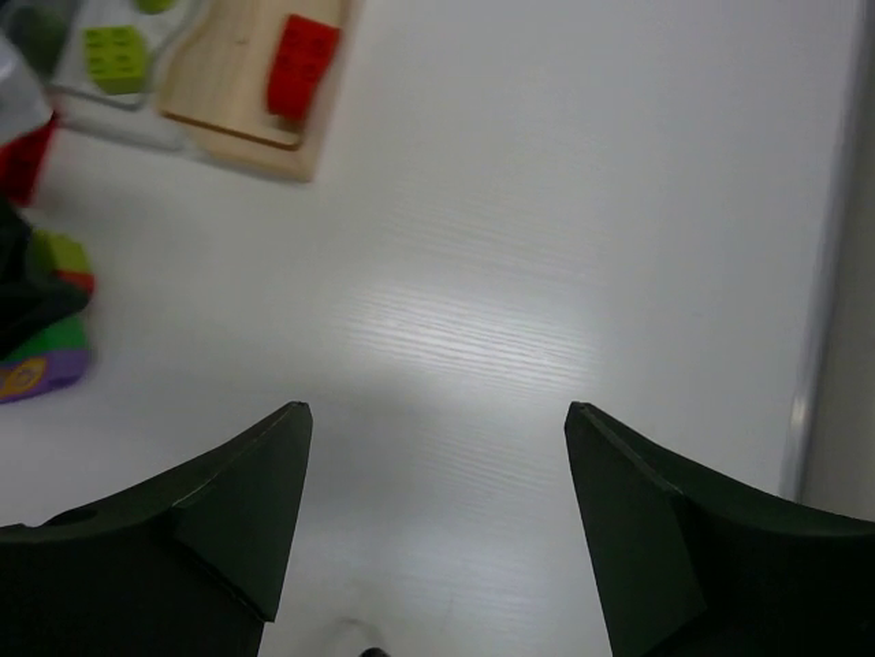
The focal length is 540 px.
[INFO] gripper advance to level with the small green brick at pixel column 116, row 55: 260mm
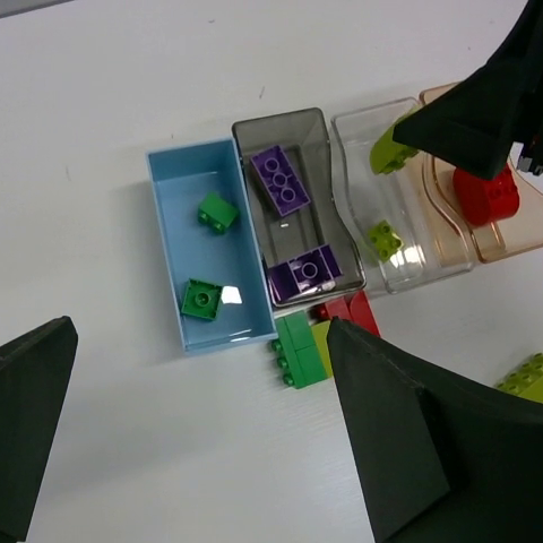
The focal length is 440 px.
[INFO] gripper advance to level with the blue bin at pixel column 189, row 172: 258mm
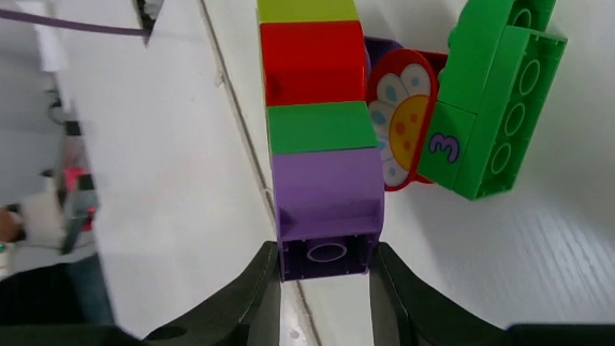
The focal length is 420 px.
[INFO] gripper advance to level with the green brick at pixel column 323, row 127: 20mm
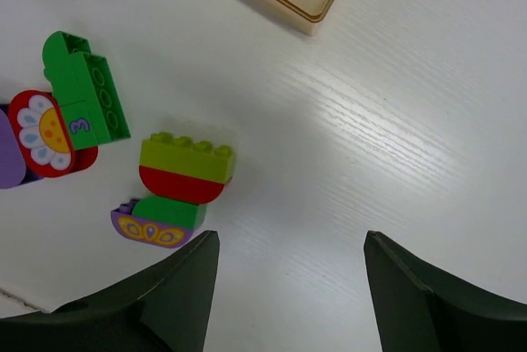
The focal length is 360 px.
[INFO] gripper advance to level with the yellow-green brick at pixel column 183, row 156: 101mm
